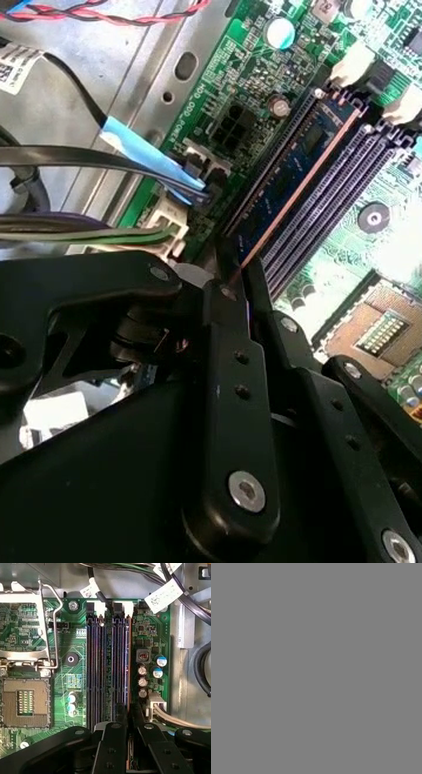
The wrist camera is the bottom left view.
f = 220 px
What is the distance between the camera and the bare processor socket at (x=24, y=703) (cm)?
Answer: 18.3 centimetres
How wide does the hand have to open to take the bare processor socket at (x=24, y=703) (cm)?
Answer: 4.0 centimetres
